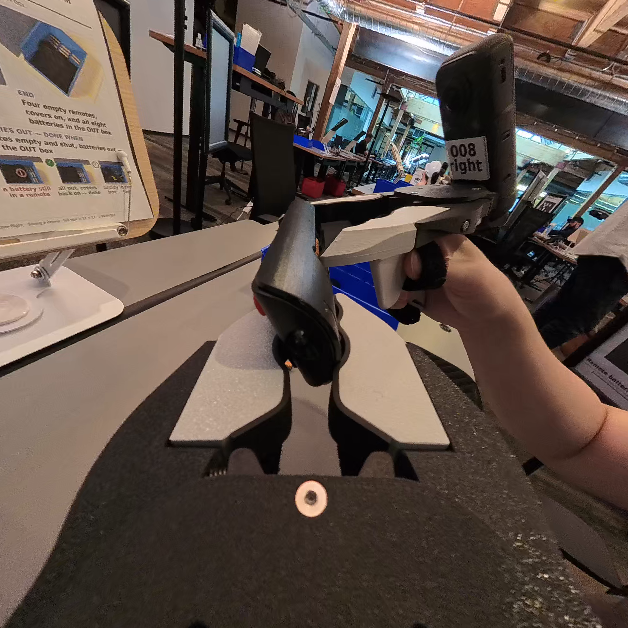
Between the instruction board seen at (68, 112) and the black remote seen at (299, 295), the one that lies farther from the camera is the instruction board.
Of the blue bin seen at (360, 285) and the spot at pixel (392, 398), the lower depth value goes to the spot at pixel (392, 398).
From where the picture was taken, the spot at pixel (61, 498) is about 22.0 cm away.
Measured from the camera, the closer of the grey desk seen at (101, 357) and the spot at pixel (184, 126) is the grey desk seen at (101, 357).
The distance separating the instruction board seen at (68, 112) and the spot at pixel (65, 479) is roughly 34.9 cm.
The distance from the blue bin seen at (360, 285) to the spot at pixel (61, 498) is 58.9 cm.
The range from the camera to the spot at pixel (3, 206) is 23.2 cm.
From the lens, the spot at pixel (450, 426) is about 6.7 cm away.
